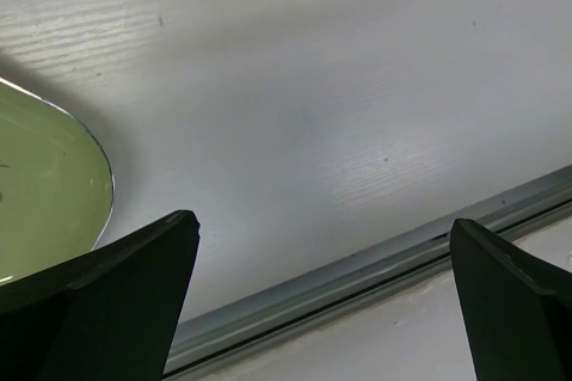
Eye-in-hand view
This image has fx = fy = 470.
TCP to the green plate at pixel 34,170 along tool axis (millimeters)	78
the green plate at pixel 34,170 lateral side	left
